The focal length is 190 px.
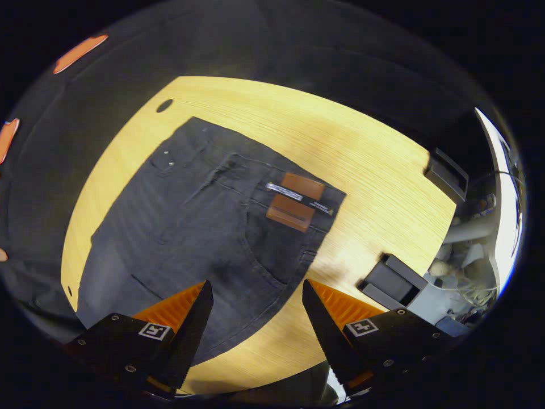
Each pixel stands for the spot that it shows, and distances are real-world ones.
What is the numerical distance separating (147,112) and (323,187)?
52.5cm

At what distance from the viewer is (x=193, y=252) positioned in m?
0.21

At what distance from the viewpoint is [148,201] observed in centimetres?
26.1

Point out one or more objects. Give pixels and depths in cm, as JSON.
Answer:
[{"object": "pale wooden table", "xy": [368, 164], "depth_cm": 21.1}]

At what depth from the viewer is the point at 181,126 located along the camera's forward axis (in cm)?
30.5

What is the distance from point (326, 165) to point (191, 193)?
191 millimetres

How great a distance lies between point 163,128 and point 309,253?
0.40m

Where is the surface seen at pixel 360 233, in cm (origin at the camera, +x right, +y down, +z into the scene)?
(10.3, 3.7, 19.3)

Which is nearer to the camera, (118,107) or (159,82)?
(118,107)

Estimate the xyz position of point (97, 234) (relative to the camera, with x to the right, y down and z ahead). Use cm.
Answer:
(-41.9, 8.2, 28.0)

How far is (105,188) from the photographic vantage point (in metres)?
0.32

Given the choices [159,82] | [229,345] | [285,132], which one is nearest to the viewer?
[229,345]

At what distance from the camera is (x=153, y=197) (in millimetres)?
261

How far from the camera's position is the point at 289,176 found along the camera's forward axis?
0.20 metres

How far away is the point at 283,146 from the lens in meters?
0.24

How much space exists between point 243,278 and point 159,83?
65.0 cm

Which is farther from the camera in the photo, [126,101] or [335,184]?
[126,101]

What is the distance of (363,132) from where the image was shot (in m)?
0.22
